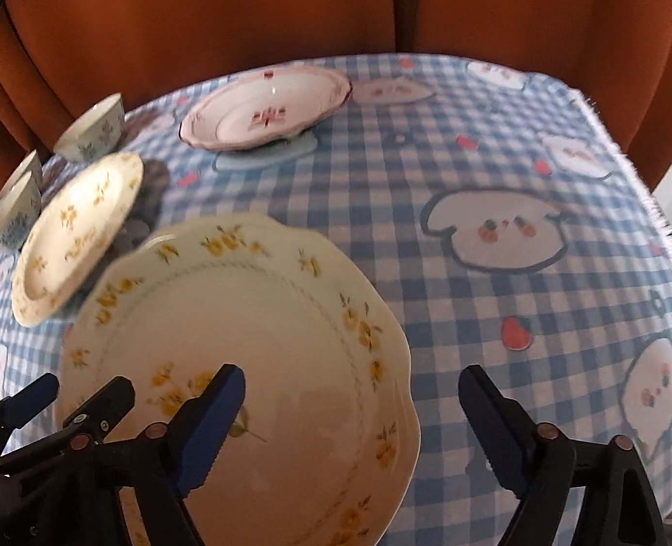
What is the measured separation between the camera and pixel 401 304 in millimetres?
170

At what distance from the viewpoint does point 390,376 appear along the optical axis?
119 millimetres

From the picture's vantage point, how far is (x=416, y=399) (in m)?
0.142

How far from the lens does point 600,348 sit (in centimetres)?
13.8

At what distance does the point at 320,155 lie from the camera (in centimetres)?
24.6

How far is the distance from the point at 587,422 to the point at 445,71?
42.4 centimetres

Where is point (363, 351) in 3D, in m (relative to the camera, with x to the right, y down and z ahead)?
(0.012, 0.036, 0.133)

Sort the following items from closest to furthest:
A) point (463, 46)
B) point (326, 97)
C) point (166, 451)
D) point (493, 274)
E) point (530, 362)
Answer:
point (166, 451), point (530, 362), point (493, 274), point (326, 97), point (463, 46)

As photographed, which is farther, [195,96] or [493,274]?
[195,96]

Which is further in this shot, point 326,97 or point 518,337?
point 326,97

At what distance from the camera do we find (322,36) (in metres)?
0.328

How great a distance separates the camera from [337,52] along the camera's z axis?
0.353 metres

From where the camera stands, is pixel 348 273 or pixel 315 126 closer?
pixel 348 273

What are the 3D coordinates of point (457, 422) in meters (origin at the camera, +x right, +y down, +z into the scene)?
(0.063, 0.077, 0.133)

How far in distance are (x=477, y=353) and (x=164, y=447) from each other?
15.5 cm

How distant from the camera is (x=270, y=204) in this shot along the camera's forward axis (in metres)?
0.217

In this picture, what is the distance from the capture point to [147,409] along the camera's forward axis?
0.140 m

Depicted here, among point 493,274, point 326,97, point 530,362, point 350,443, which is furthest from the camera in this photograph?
point 326,97

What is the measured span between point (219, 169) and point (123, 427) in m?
0.225

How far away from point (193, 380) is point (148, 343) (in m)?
0.042

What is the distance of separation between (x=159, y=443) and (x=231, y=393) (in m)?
0.036

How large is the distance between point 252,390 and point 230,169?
196 millimetres

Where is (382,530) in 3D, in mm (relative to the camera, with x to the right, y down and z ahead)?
(16, 97, 82)
